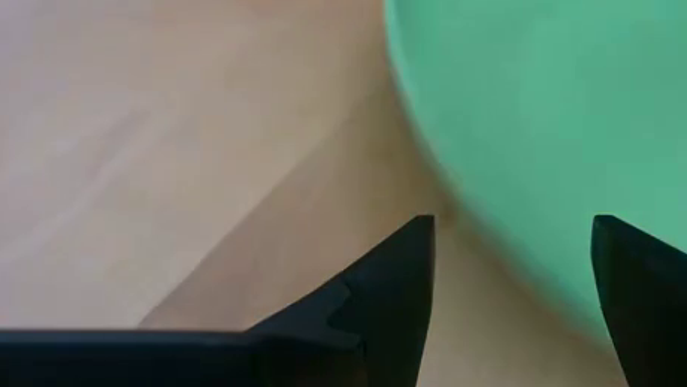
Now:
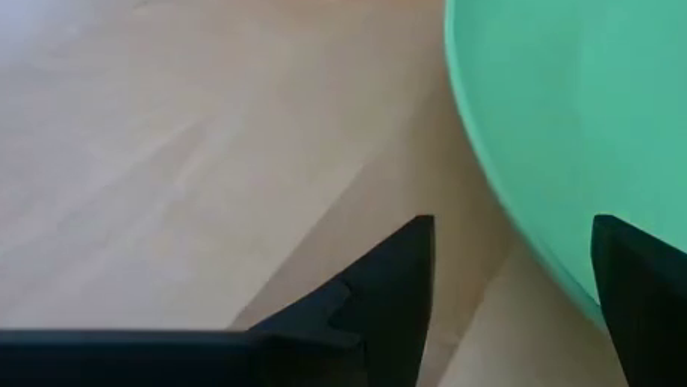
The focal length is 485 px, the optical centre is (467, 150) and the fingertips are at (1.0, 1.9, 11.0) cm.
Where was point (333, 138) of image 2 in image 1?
[270, 134]
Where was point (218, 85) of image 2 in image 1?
[155, 76]
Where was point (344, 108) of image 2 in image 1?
[282, 105]
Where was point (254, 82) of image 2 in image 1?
[192, 75]
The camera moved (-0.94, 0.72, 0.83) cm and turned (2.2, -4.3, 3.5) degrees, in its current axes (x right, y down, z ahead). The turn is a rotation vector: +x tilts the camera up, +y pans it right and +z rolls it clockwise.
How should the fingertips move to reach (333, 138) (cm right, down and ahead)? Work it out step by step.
In image 1: (270, 134)
Lens distortion: small
With the camera's turn undone = (270, 134) rotated by (-2.2, 4.3, -3.5) degrees = (311, 163)
Shift in y = 163 − 138 = 25 px
Pixels from centre = 163 − 150 = 13 px
Depth = (focal length × move down − pixels from centre × move ahead) ÷ shift = (485 × 0.72 − 13 × 0.83) ÷ 25 = (349.2 − 10.79) ÷ 25 = 338.41 ÷ 25 = 13.5 cm
Right of the camera = (x − centre x) × depth ÷ focal length = (333 − 467) × 13.5 ÷ 485 = -3.7 cm
Down from the camera = (y − centre y) × depth ÷ focal length = (138 − 150) × 13.5 ÷ 485 = -0.3 cm
Offset = (right, down, depth) − fingertips = (-3.7, -0.3, 13.5) − (1.0, 1.9, 11.0) = (-4.7, -2.2, 2.5) cm
Between the fingers? no
